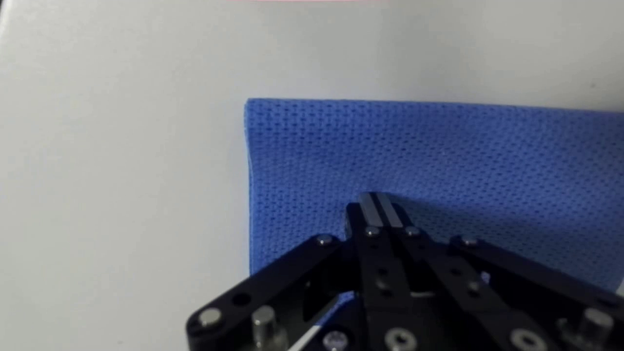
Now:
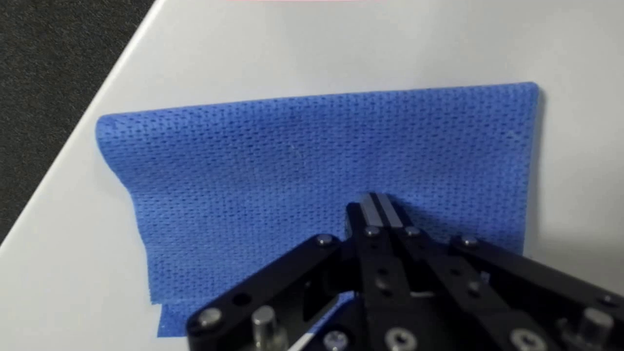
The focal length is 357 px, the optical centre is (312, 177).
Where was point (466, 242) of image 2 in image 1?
on the gripper
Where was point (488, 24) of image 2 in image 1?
out of view
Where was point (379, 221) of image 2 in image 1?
on the gripper
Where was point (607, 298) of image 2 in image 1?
on the gripper
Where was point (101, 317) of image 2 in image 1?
[98, 247]
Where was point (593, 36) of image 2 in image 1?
out of view
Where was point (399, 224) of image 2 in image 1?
on the gripper
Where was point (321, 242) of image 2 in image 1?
on the gripper
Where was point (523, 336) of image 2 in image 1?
on the gripper
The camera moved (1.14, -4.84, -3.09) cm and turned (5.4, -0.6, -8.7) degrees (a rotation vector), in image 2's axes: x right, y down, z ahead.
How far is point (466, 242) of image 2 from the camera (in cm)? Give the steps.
Same point in image 1: it moves with the camera, so can't triangulate
Depth ≈ 12.5 cm
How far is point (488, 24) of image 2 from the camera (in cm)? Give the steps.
Same point in image 1: out of view, so can't triangulate
Depth ≈ 15.0 cm
